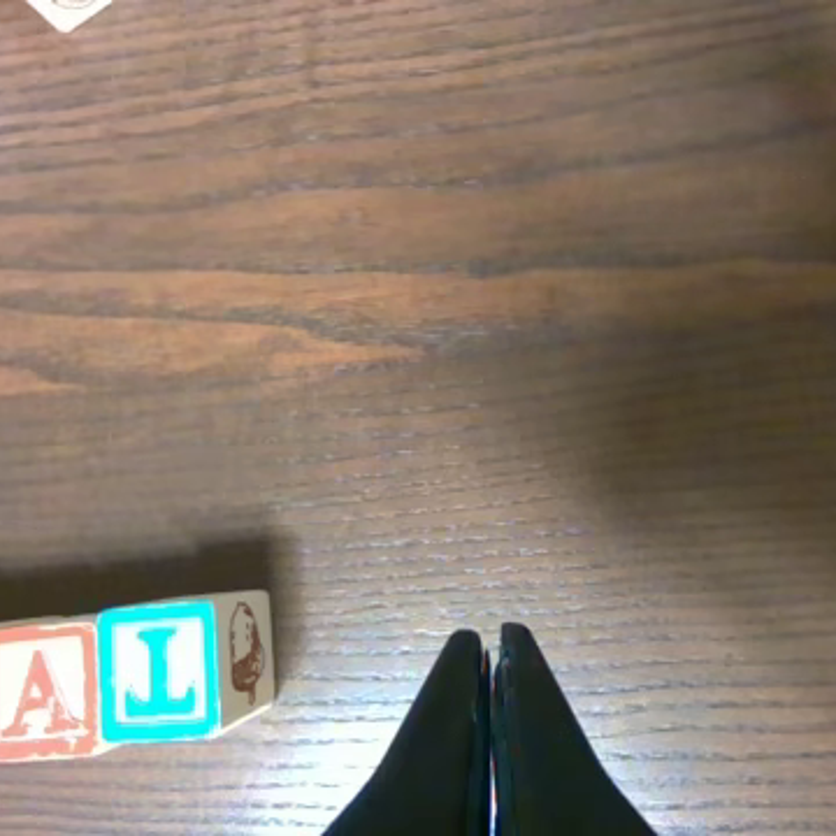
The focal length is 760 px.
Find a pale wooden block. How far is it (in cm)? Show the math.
Pixel: (42, 651)
Edges: (39, 623), (52, 757)
Size in the image = sqrt((52 - 39)**2 + (757 - 623)**2) = 135 px
Physical size ~ 3.0 cm
Depth = focal length * physical size / size in the image = 760 * 3.0 / 135 = 16.9 cm
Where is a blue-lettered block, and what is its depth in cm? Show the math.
Pixel: (154, 637)
Edges: (155, 605), (163, 740)
Size in the image = sqrt((163 - 155)**2 + (740 - 605)**2) = 135 px
Physical size ~ 3.0 cm
Depth = focal length * physical size / size in the image = 760 * 3.0 / 135 = 16.9 cm
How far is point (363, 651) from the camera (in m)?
0.193
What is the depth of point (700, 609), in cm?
18.1
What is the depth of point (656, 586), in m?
0.184
